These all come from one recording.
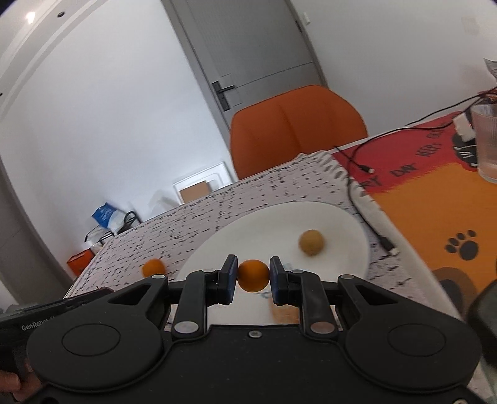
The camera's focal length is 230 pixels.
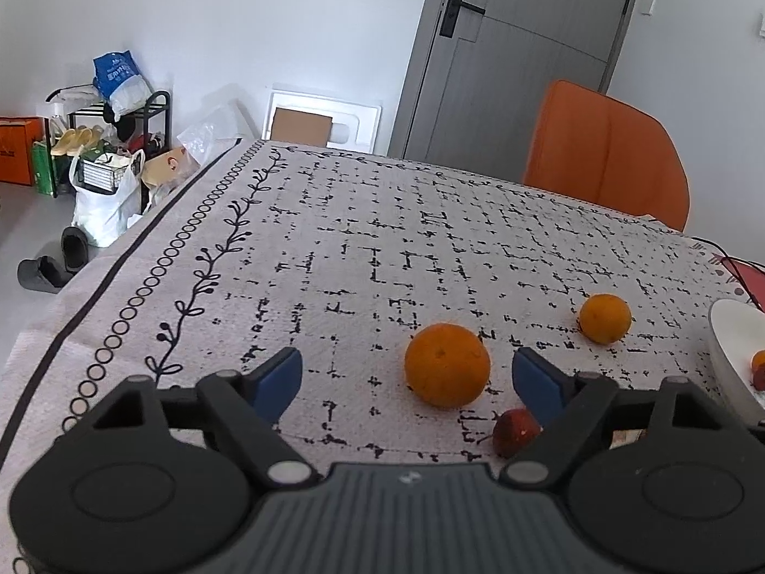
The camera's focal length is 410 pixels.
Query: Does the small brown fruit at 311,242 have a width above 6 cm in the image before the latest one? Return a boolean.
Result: false
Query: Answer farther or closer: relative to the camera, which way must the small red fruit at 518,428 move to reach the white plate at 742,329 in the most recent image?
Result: farther
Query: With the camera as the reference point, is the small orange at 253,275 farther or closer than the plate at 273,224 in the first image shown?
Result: closer
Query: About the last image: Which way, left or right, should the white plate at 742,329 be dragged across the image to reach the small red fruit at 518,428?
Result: left
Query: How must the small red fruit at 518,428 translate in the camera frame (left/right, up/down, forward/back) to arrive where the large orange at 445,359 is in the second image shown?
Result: left 3.3 cm, up 3.1 cm, forward 1.5 cm
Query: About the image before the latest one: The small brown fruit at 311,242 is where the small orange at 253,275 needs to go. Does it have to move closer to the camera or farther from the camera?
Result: farther
